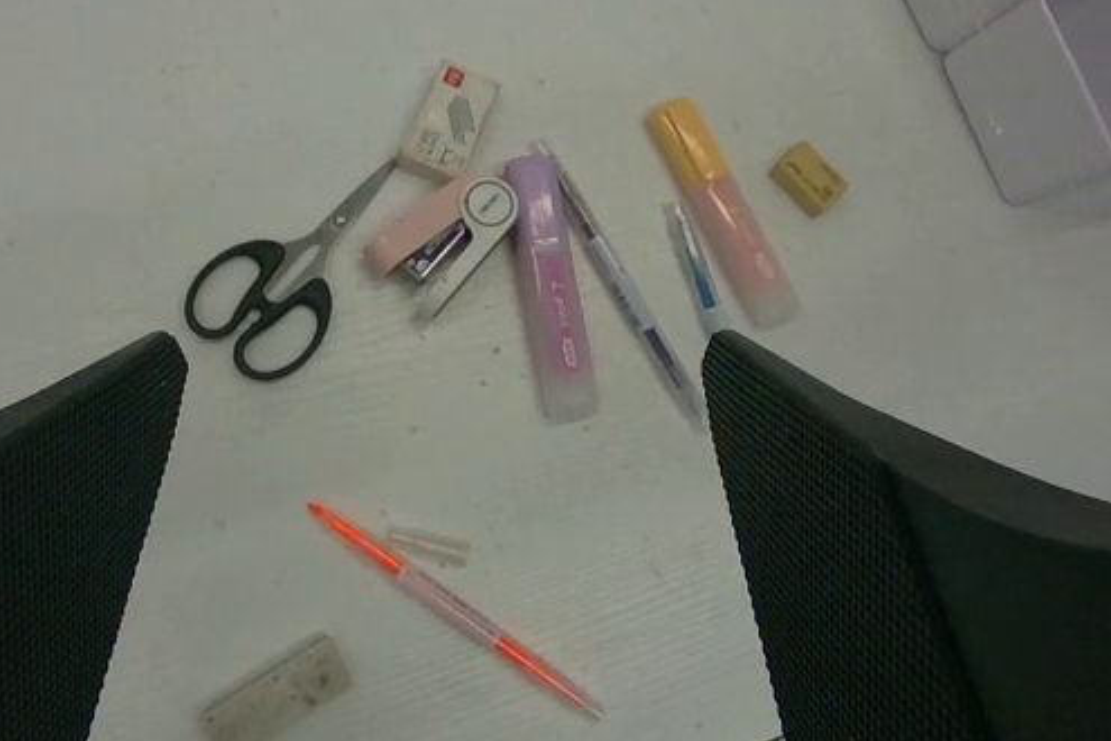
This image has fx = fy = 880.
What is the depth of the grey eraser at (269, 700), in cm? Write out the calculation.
Actual size ≈ 5.4 cm
Edges: (210, 739), (340, 655)
Size in the image = √((340 - 210)² + (739 - 655)²) = 155 px
Depth = focal length × actual size / size in the image = 880 × 5.4 / 155 = 30.7 cm
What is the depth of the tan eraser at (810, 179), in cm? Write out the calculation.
Actual size ≈ 3.4 cm
Edges: (785, 154), (834, 204)
Size in the image = √((834 - 785)² + (204 - 154)²) = 70 px
Depth = focal length × actual size / size in the image = 880 × 3.4 / 70 = 42.7 cm
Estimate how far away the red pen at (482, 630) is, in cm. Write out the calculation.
Actual size ≈ 14.5 cm
Edges: (308, 506), (600, 714)
Size in the image = √((600 - 308)² + (714 - 506)²) = 359 px
Depth = focal length × actual size / size in the image = 880 × 14.5 / 359 = 35.5 cm
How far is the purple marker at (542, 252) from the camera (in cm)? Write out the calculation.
Actual size ≈ 12.0 cm
Edges: (525, 156), (573, 421)
Size in the image = √((573 - 525)² + (421 - 156)²) = 269 px
Depth = focal length × actual size / size in the image = 880 × 12.0 / 269 = 39.3 cm
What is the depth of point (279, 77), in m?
0.404
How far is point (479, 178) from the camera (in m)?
0.380
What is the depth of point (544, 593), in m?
0.363
